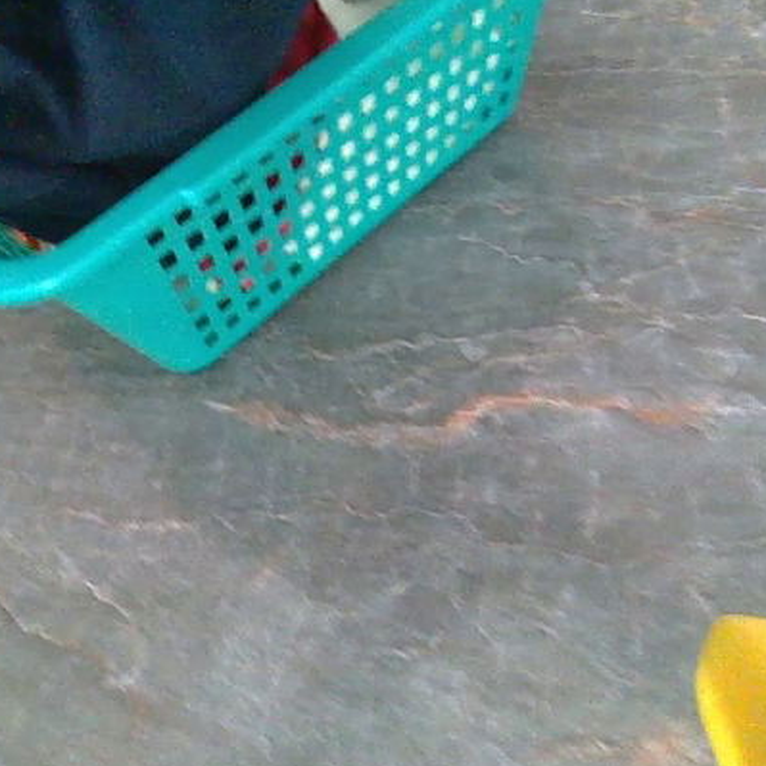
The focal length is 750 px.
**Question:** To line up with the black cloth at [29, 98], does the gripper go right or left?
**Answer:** Left.

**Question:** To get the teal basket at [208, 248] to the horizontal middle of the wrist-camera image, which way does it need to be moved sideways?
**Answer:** Right.

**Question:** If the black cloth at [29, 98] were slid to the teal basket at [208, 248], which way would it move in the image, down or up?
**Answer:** Down.

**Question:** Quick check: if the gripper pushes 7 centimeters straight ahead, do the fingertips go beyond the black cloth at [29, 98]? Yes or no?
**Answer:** No.

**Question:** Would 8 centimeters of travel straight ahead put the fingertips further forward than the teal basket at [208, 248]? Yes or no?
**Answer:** No.

